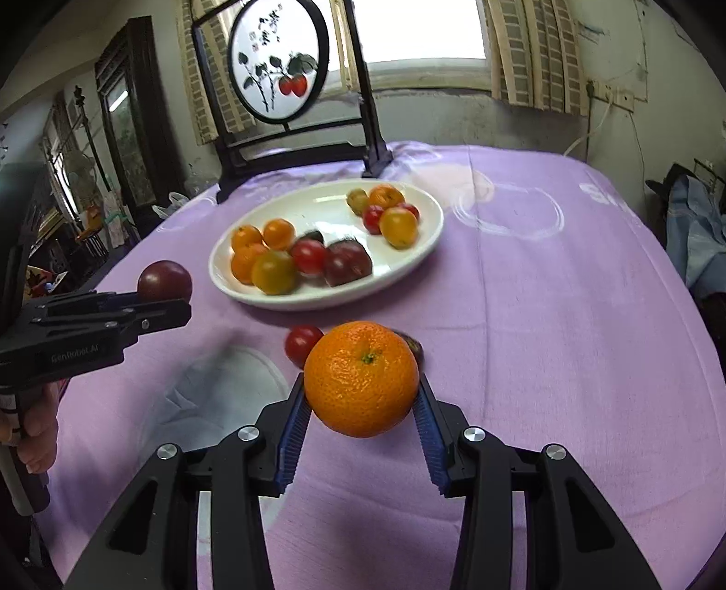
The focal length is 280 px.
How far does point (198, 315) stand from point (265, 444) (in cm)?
24.4

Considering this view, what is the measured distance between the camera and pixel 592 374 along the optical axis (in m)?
0.14

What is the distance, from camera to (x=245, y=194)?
52.4cm

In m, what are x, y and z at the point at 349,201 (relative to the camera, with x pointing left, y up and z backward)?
(0.018, 0.124, -0.361)

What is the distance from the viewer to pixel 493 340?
187mm

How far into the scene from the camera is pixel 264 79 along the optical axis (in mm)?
409

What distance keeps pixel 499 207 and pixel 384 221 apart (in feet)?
0.51

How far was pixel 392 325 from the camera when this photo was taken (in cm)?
21.7

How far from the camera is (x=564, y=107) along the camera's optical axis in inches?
22.04

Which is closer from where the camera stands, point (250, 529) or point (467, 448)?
point (250, 529)

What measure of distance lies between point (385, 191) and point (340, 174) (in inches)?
8.25

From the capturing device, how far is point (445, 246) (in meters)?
0.28

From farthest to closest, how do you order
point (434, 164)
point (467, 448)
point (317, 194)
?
point (434, 164)
point (317, 194)
point (467, 448)

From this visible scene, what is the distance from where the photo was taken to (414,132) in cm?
96.0

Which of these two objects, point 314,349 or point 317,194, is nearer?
point 314,349

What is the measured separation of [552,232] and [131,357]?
49.4 cm

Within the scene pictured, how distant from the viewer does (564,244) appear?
243 millimetres

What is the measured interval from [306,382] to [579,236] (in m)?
0.32

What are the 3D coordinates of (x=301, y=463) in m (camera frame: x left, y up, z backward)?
(0.037, -0.100, -0.146)

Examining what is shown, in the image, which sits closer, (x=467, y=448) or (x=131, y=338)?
(x=467, y=448)

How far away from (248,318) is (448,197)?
28.3 cm

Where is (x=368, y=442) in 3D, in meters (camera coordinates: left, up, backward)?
(-0.003, -0.087, -0.152)

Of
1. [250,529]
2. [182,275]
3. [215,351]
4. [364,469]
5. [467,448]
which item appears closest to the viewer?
[250,529]
